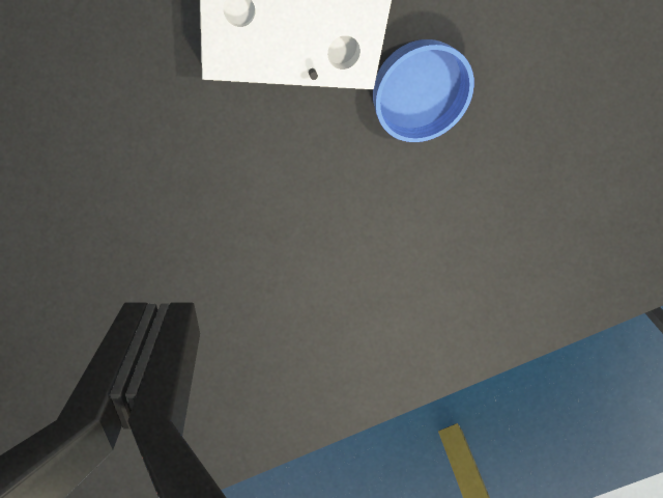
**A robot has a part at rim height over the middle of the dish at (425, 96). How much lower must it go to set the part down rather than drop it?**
13 mm

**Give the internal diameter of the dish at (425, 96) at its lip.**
62 mm

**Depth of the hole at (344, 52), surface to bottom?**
9 mm

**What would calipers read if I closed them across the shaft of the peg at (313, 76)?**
5 mm

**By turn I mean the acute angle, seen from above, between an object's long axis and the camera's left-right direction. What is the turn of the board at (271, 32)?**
8°

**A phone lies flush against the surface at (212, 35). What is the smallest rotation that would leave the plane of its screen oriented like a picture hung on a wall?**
90°

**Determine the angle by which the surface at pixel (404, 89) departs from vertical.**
90°

